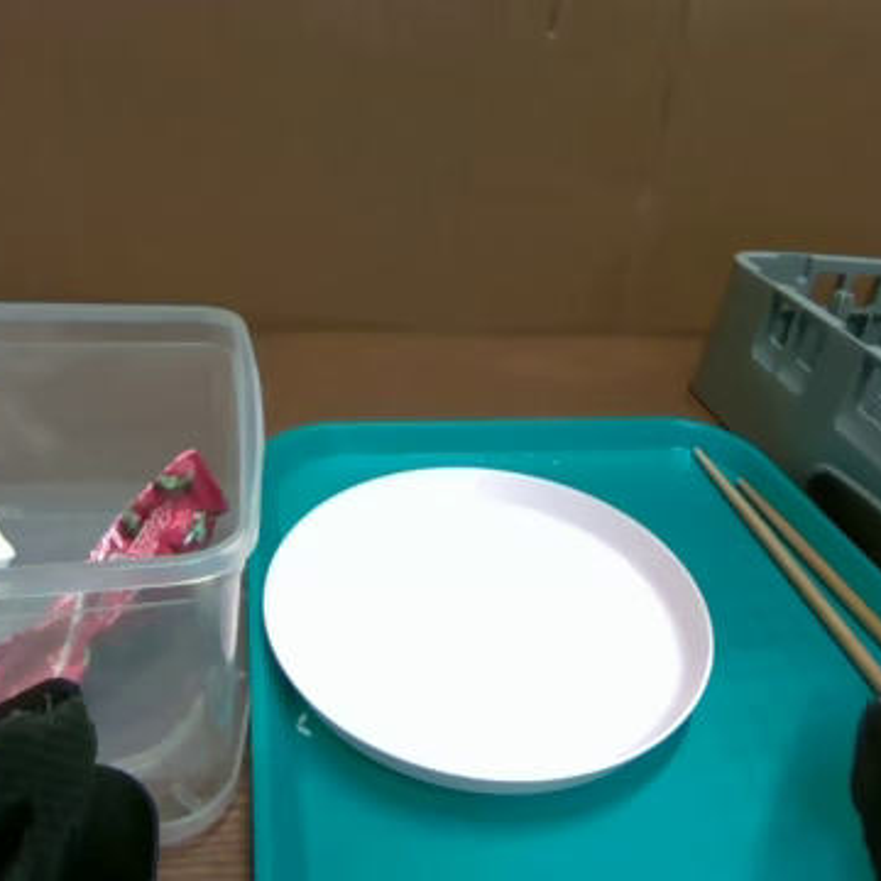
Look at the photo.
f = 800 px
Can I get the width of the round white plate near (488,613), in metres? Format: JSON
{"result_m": 0.179}
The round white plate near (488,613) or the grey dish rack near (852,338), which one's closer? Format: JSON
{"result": "round white plate"}
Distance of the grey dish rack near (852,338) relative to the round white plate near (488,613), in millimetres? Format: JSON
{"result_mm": 259}
